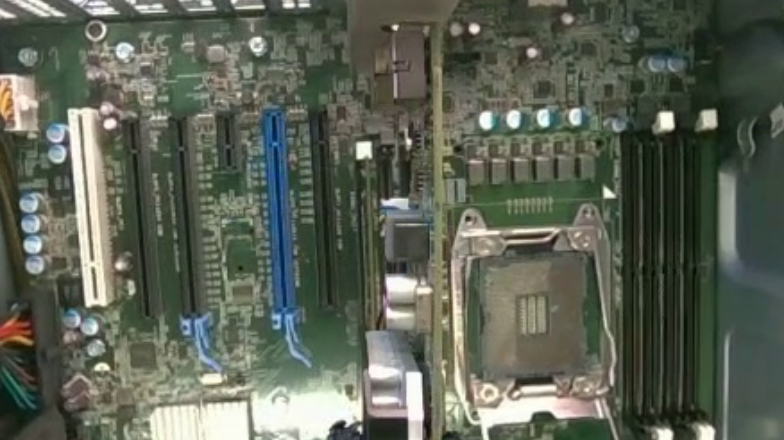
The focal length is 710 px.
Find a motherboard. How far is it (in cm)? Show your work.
Pixel: (215, 177)
Opposite edges: (23, 248), (712, 238)
Span in pixels = sqrt((712 - 23)^2 + (248 - 238)^2) = 689 px
Actual span ≈ 31.7 cm
Distance = focal length * actual span / span in pixels = 710 * 31.7 / 689 = 32.7 cm
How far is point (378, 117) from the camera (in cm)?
31.8
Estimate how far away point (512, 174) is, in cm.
32.4
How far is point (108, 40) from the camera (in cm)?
30.9
